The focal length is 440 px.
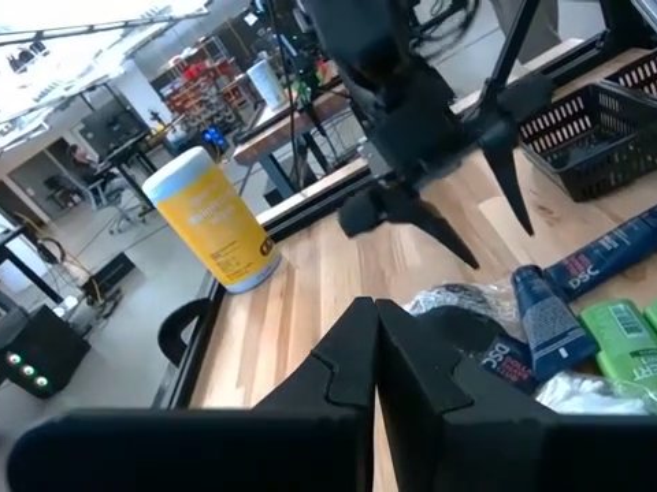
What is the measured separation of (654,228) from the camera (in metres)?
0.335

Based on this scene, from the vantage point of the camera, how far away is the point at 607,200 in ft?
1.393

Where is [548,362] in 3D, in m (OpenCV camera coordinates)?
(0.152, 0.081, 0.301)

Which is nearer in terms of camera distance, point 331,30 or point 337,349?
point 337,349

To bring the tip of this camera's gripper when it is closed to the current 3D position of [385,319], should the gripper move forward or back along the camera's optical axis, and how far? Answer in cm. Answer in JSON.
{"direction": "back", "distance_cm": 1.8}

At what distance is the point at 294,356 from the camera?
0.500 m

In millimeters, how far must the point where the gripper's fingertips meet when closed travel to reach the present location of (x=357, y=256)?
497

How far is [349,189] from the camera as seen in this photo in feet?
2.519

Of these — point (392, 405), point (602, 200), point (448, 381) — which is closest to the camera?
point (448, 381)

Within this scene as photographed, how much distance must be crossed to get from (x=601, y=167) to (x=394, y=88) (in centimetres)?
23.3

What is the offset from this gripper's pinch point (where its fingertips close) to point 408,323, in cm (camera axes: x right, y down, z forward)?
(0.4, -0.4, -2.0)

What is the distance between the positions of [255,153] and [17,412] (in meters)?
3.030

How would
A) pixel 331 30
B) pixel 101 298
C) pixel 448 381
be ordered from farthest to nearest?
pixel 101 298
pixel 331 30
pixel 448 381

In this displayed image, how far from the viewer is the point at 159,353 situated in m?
2.915

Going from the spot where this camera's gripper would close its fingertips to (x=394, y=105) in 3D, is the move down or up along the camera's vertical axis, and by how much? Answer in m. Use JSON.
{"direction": "up", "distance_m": 0.121}

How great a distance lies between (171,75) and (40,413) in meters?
3.875

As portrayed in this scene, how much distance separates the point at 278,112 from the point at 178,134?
397.0 centimetres

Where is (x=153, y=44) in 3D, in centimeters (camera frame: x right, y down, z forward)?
(-201.9, -233.9, 516.2)

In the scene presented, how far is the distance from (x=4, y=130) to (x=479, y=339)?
5.930 meters

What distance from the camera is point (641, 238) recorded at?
0.338m

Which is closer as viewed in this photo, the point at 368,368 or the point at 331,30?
the point at 368,368

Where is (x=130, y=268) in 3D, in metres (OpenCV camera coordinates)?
(-2.116, 0.243, 4.772)

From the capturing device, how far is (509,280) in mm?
409

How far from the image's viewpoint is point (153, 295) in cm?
384.8

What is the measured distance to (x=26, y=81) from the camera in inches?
191.03

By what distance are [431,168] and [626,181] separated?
0.232 meters

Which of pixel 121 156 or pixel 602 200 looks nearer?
pixel 602 200
